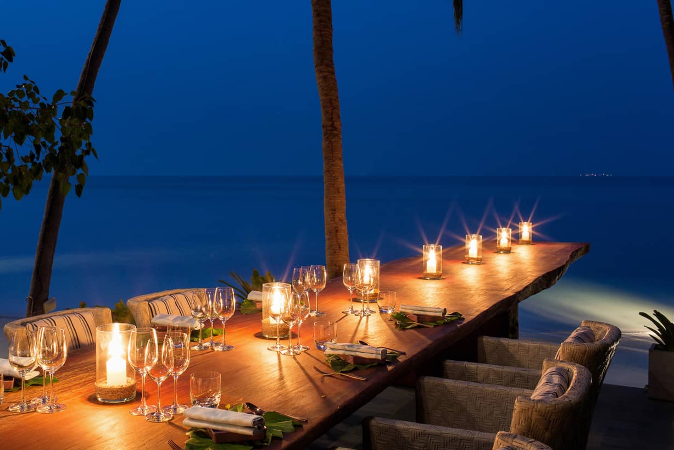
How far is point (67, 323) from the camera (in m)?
3.461
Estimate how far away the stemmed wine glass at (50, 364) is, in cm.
199.7
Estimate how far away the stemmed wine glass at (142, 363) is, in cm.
191.9
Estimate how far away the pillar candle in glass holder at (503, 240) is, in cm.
626.6
